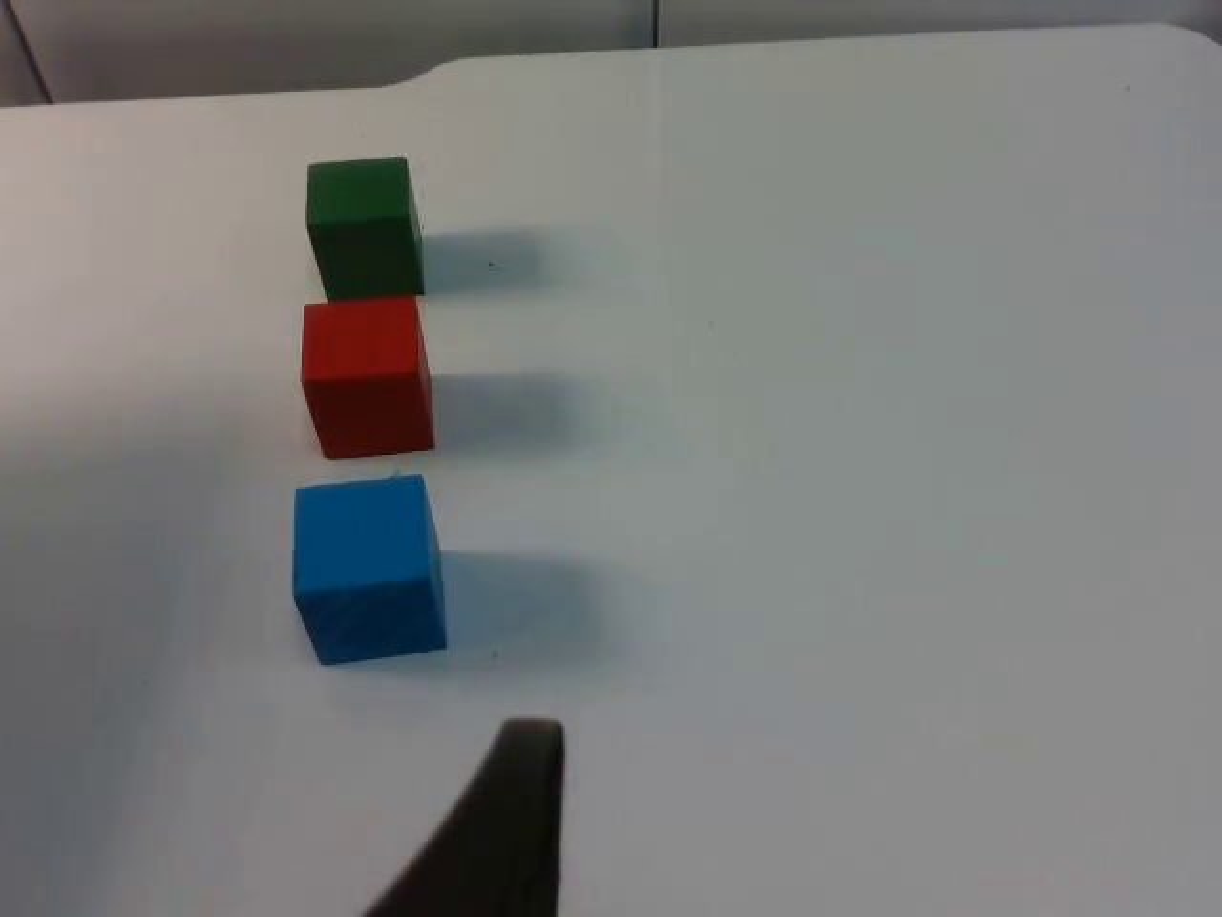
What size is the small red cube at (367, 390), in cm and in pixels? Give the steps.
Actual span ≈ 6.7 cm
Opposite edges: (357, 301), (374, 453)
Apparent span = √((374 − 357)² + (453 − 301)²) = 153 px
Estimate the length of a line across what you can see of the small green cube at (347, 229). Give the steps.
Actual span ≈ 5.0 cm
Opposite edges: (310, 233), (417, 224)
Apparent span = √((417 − 310)² + (233 − 224)²) = 107 px
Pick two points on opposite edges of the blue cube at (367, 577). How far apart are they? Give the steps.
Actual span ≈ 6.7 cm
Opposite edges: (355, 481), (377, 656)
Apparent span = √((377 − 355)² + (656 − 481)²) = 176 px
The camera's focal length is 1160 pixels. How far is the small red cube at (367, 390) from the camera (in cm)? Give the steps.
Distance = focal length × actual span / apparent span = 1160 × 6.7 / 153 = 50.8 cm
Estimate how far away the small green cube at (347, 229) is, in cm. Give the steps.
Distance = focal length × actual span / apparent span = 1160 × 5.0 / 107 = 54.2 cm
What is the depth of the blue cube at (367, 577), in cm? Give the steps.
Distance = focal length × actual span / apparent span = 1160 × 6.7 / 176 = 44.2 cm
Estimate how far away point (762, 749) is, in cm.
42.1
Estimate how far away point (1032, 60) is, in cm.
72.7
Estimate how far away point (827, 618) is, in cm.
45.8
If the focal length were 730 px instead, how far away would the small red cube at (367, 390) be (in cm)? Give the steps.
Distance = focal length × actual span / apparent span = 730 × 6.7 / 153 = 32.0 cm
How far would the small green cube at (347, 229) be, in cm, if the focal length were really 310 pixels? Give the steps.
Distance = focal length × actual span / apparent span = 310 × 5.0 / 107 = 14.5 cm
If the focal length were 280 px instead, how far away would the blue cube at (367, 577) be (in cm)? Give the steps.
Distance = focal length × actual span / apparent span = 280 × 6.7 / 176 = 10.7 cm
